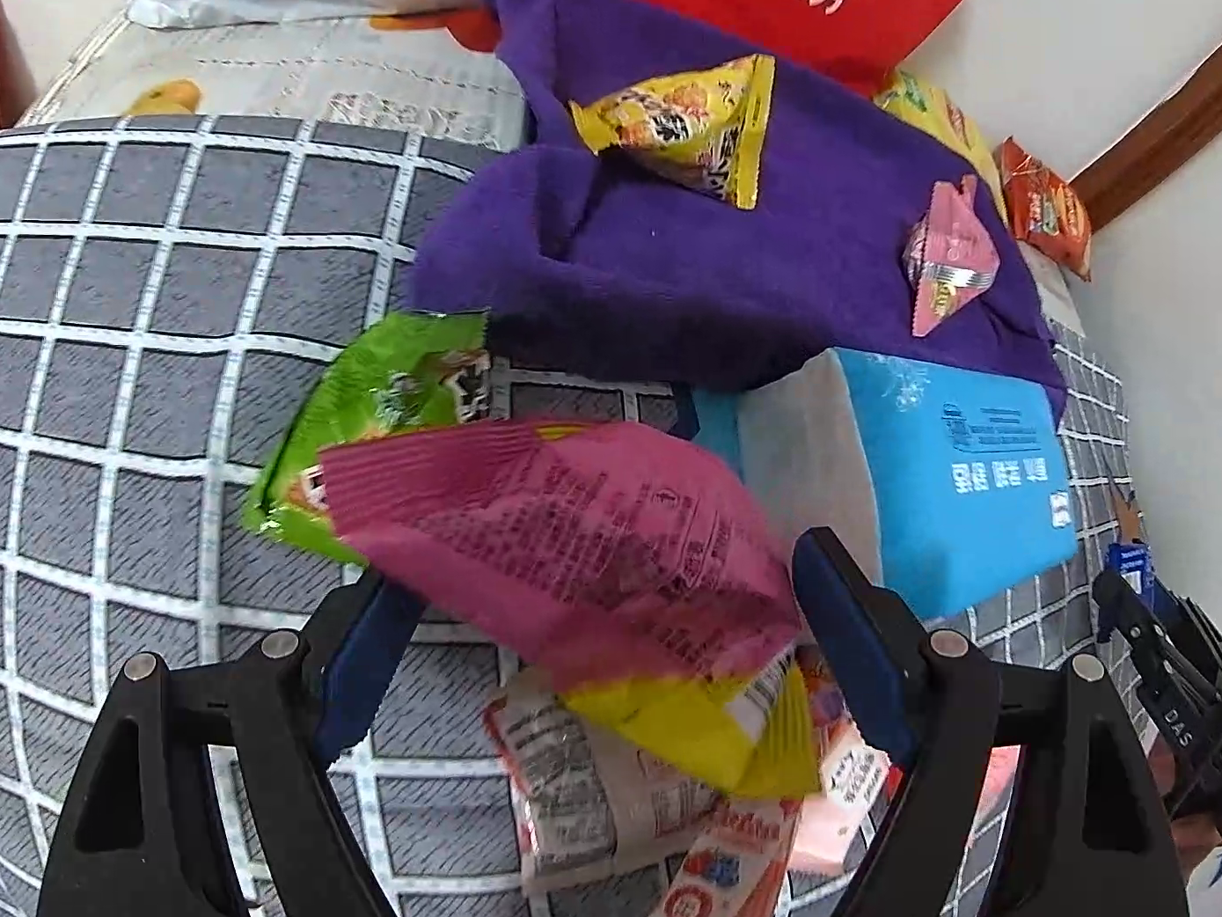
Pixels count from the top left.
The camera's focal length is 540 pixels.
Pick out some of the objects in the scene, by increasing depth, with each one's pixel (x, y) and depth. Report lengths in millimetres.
yellow snack bag: [753, 737]; 80 mm
small pink snack packet: [590, 804]; 108 mm
green snack bag: [408, 371]; 112 mm
small pink snack packet: [853, 772]; 135 mm
blue tissue pack: [968, 470]; 146 mm
yellow snack bag: [704, 131]; 186 mm
small pink snack packet: [950, 258]; 235 mm
yellow snack bag: [923, 106]; 325 mm
red snack bag: [1045, 212]; 411 mm

